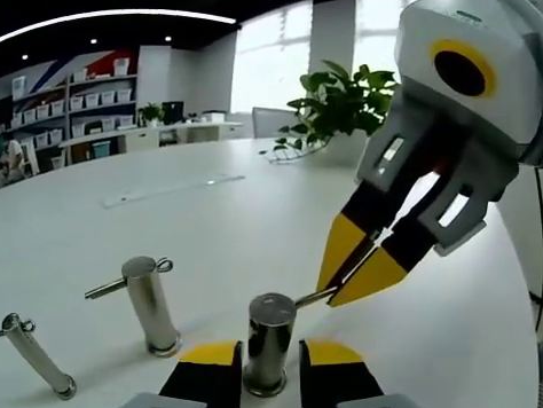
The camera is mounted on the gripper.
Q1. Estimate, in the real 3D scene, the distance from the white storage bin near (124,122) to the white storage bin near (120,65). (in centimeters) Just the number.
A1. 130.3

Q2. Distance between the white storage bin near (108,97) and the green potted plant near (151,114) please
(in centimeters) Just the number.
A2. 204.8

